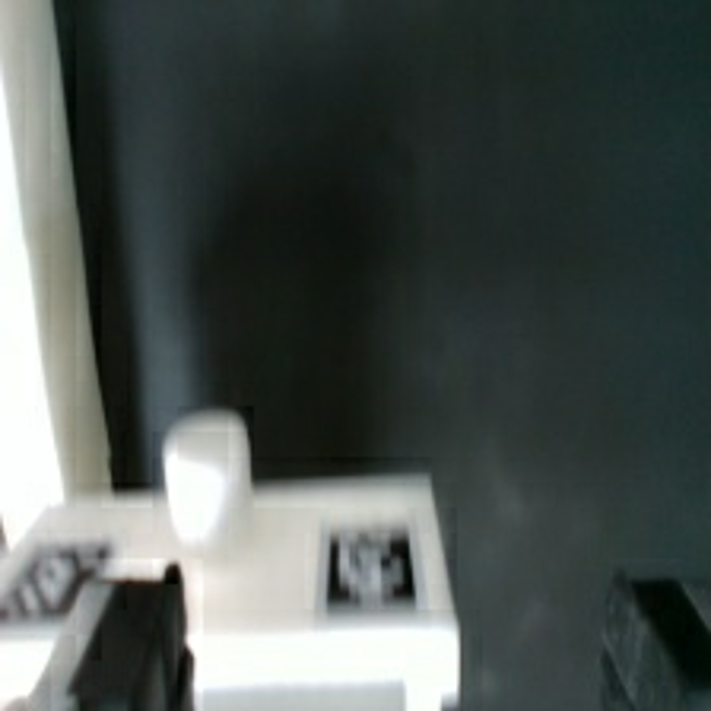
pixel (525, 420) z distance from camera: 0.189 m
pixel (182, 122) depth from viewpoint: 0.170 m
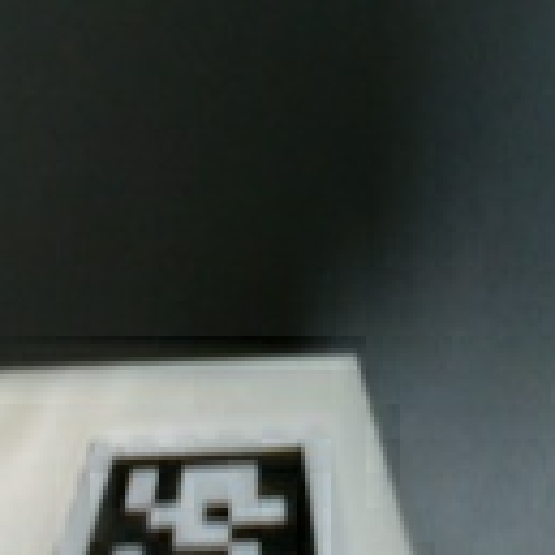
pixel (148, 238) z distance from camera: 0.101 m
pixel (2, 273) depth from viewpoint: 0.100 m
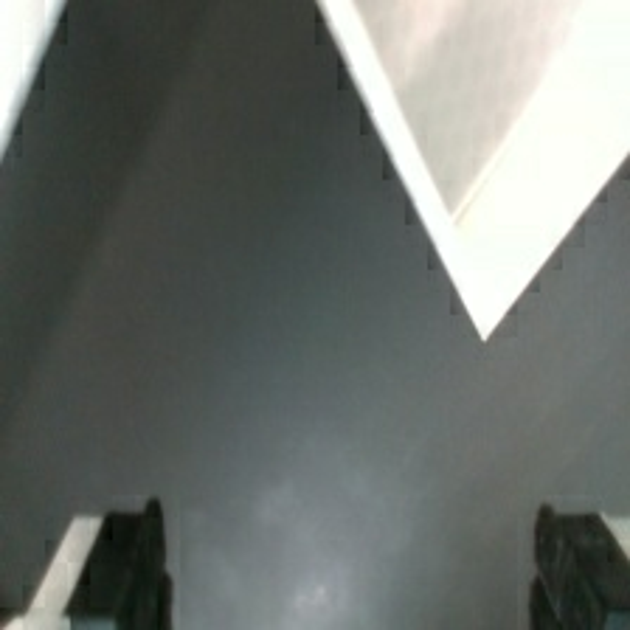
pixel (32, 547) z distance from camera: 0.184 m
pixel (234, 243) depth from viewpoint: 0.154 m
